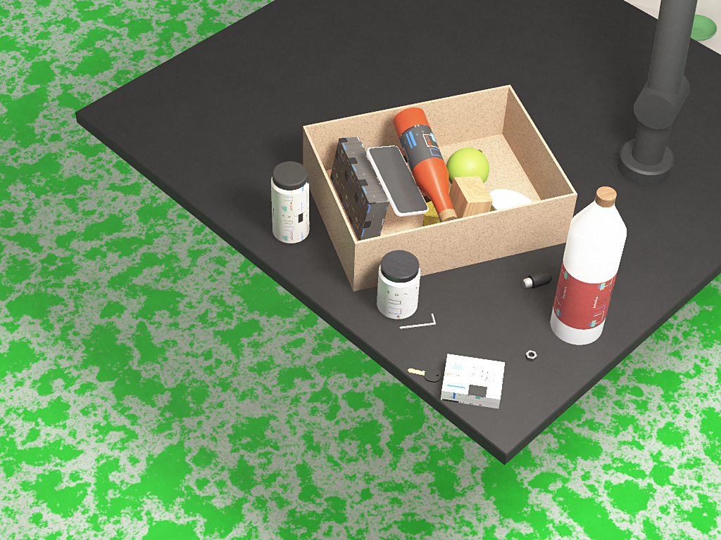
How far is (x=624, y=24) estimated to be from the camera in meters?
2.807

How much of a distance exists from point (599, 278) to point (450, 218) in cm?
30.2

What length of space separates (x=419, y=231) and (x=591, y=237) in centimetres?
31.4

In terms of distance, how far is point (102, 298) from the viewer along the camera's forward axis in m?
3.418

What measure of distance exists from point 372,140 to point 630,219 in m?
0.490

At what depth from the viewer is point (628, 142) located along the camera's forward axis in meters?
2.511

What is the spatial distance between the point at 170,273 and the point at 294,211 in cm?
124.6

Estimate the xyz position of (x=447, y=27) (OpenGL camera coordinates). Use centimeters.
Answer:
(18.0, 50.3, -278.4)

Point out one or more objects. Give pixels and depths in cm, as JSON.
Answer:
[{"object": "bottle", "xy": [424, 159], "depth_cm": 232.3}, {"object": "jar", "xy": [290, 202], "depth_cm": 227.9}]

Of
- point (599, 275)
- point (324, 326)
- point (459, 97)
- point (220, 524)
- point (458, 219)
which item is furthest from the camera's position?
point (324, 326)

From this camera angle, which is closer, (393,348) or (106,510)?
(393,348)

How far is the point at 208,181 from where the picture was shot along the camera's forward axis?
246.2 cm

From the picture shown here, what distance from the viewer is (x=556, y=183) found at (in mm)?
2361

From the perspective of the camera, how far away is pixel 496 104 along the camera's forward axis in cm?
250.2

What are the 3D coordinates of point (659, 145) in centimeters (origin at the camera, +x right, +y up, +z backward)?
(54.2, 22.7, -243.4)

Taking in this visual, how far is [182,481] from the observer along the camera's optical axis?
305.9 cm

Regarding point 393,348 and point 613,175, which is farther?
point 613,175

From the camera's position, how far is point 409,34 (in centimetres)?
276.6
